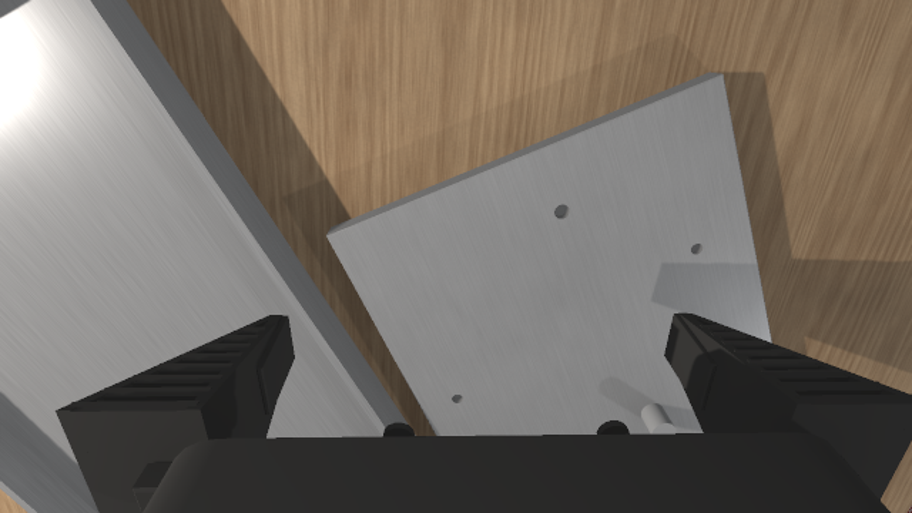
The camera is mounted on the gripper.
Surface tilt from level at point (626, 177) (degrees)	0
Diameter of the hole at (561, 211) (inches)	0.2
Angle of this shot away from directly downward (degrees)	23
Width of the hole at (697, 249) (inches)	0.2
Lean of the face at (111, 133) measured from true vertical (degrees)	90
